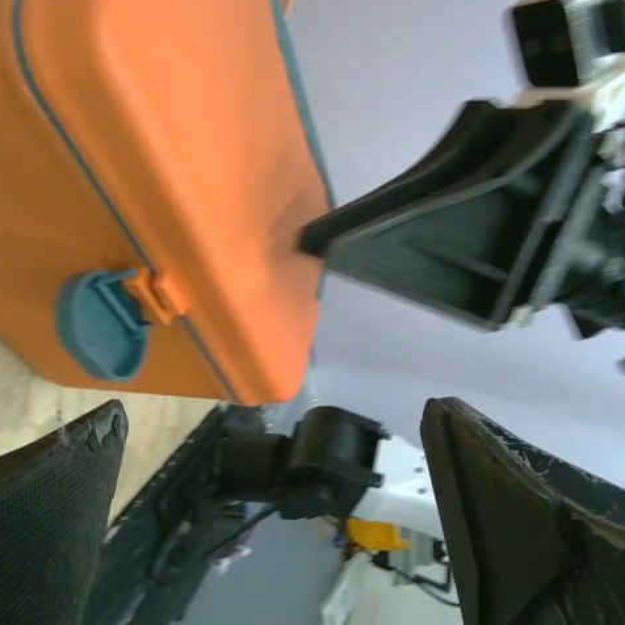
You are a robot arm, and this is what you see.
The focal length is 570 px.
* **sideways move to the round grey-blue latch:** left by 75 millimeters
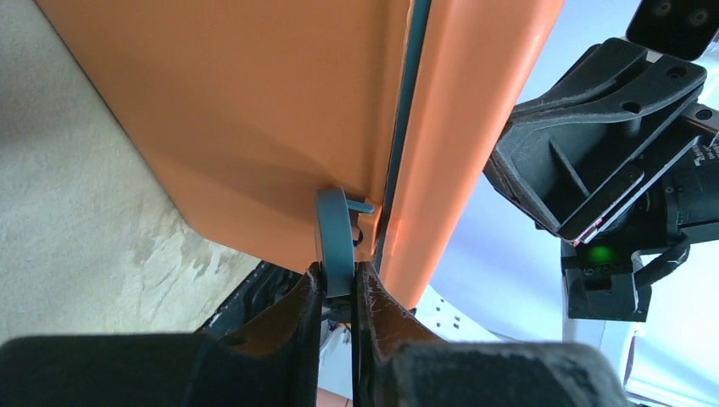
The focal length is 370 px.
* **sideways move to the grey-blue latch:** left by 3 millimeters
